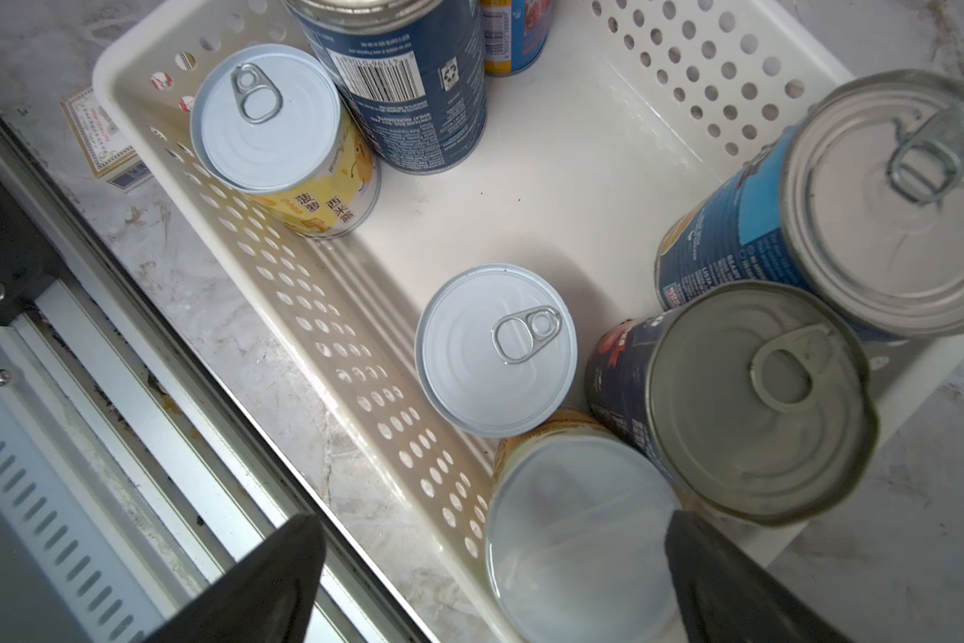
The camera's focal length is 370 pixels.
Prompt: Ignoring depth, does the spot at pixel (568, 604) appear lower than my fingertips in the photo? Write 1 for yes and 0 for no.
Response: 1

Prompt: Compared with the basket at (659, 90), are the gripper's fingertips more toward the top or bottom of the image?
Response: bottom

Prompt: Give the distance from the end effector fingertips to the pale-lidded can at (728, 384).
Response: 87 mm

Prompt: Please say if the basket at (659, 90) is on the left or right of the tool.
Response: right

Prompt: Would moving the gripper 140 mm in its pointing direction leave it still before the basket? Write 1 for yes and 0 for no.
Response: 1

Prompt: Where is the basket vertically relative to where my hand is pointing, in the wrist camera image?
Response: up 107 mm

